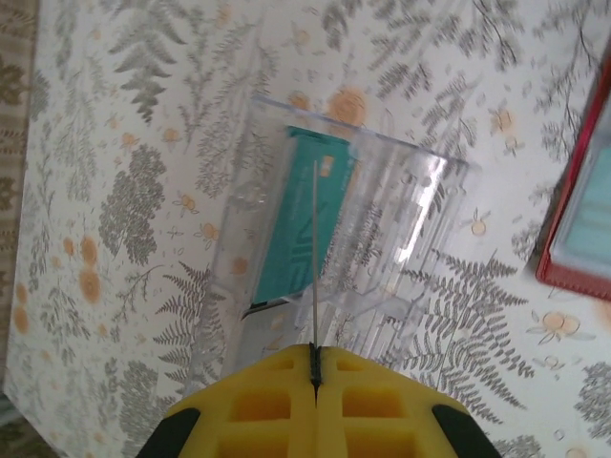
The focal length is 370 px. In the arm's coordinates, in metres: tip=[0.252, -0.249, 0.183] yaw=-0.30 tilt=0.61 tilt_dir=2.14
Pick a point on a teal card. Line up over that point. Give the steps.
Teal card: pixel (291, 225)
Spot straight below the gripper: (435, 263)
Gap right in the picture ~ -0.053 m
Gap up in the picture ~ 0.030 m
Picture right, in the arm's axes = (cos(yaw), sin(yaw)) = (cos(-0.30), sin(-0.30)) = (0.955, -0.296)
Picture up, in the arm's axes = (-sin(yaw), cos(yaw)) = (0.296, 0.955)
Move = gap right * picture right + gap up * picture up = -0.053 * (0.955, -0.296) + 0.030 * (0.296, 0.955) = (-0.042, 0.044) m
Goal = tip + move = (0.252, -0.249) + (-0.042, 0.044) = (0.210, -0.205) m
Length of the move = sqrt((-0.042)**2 + 0.044**2) = 0.061 m
Already lined up (within 0.02 m)? 0.061 >= 0.02, so no
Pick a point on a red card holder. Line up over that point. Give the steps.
Red card holder: pixel (573, 239)
Spot straight below the gripper: (435, 263)
Gap right in the picture ~ 0.072 m
Gap up in the picture ~ 0.019 m
Picture right, in the arm's axes = (cos(yaw), sin(yaw)) = (cos(-0.30), sin(-0.30)) = (0.955, -0.296)
Picture up, in the arm's axes = (-sin(yaw), cos(yaw)) = (0.296, 0.955)
Move = gap right * picture right + gap up * picture up = 0.072 * (0.955, -0.296) + 0.019 * (0.296, 0.955) = (0.074, -0.003) m
Goal = tip + move = (0.252, -0.249) + (0.074, -0.003) = (0.326, -0.252) m
Length of the move = sqrt(0.074**2 + (-0.003)**2) = 0.074 m
Already lined up (within 0.02 m)? 0.074 >= 0.02, so no
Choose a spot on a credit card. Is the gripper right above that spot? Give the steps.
Credit card: pixel (302, 210)
Spot straight below the gripper: (435, 263)
Gap right in the picture ~ -0.050 m
Gap up in the picture ~ 0.037 m
Picture right, in the arm's axes = (cos(yaw), sin(yaw)) = (cos(-0.30), sin(-0.30)) = (0.955, -0.296)
Picture up, in the arm's axes = (-sin(yaw), cos(yaw)) = (0.296, 0.955)
Move = gap right * picture right + gap up * picture up = -0.050 * (0.955, -0.296) + 0.037 * (0.296, 0.955) = (-0.037, 0.050) m
Goal = tip + move = (0.252, -0.249) + (-0.037, 0.050) = (0.215, -0.199) m
Length of the move = sqrt((-0.037)**2 + 0.050**2) = 0.062 m
Lined up (within 0.02 m)? 0.062 >= 0.02, so no
